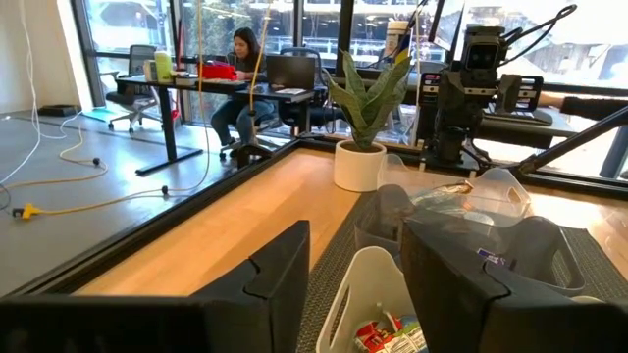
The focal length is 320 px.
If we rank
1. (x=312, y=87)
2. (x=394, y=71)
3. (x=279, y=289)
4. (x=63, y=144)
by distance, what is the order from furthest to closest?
(x=63, y=144), (x=312, y=87), (x=394, y=71), (x=279, y=289)

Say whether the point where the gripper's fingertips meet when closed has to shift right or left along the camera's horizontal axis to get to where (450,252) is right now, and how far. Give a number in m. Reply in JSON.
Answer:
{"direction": "right", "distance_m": 0.023}

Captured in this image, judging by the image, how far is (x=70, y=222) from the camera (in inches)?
77.91

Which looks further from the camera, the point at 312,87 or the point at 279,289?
the point at 312,87

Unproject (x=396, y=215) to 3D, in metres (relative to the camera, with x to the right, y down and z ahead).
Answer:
(0.107, 0.047, 0.423)

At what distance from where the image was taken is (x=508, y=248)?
383 millimetres

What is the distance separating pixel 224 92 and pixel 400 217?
2.081 meters

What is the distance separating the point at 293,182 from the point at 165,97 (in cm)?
268.5

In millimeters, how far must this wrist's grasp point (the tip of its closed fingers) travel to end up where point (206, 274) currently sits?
293

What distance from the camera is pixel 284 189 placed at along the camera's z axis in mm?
583

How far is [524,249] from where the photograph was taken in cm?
36.0

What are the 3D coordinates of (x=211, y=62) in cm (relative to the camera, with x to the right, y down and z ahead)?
(-82.6, -92.1, 248.0)

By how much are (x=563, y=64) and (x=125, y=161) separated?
3.936m

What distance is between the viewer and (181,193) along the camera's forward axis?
2433mm

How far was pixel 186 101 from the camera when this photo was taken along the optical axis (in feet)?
12.944

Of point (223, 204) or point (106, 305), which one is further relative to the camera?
point (223, 204)

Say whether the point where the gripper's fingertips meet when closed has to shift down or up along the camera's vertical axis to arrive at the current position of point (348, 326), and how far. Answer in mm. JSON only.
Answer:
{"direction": "down", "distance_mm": 104}

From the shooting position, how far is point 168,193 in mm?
2416

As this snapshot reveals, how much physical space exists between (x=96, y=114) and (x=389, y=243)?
498.0cm

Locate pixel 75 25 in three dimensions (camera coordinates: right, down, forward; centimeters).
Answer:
(-299.8, -191.9, 389.6)

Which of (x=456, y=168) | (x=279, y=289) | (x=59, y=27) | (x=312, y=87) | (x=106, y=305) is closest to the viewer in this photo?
(x=106, y=305)

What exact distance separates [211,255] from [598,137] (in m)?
0.734

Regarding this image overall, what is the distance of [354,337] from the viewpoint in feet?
0.891

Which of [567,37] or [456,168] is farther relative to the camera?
[567,37]

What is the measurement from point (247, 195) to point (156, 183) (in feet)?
7.677

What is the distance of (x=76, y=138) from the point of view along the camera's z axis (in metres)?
3.490

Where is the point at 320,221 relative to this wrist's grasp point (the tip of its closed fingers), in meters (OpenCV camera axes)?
(-0.005, 0.044, 0.373)
